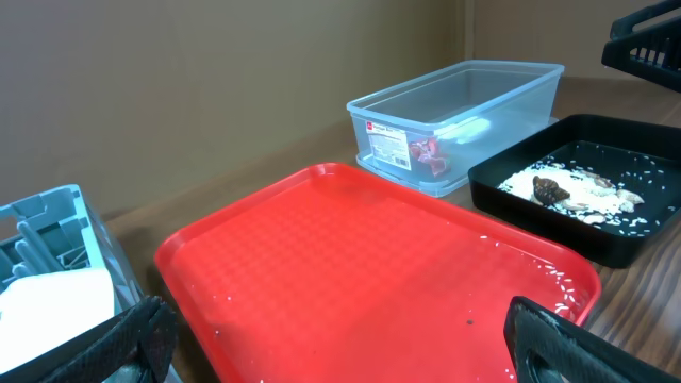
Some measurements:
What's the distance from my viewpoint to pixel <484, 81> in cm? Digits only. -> 64.2
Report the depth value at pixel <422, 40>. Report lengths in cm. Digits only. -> 85.0
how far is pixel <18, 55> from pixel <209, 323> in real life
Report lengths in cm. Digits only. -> 41.9
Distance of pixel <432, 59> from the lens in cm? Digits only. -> 89.5
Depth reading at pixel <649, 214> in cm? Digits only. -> 35.8
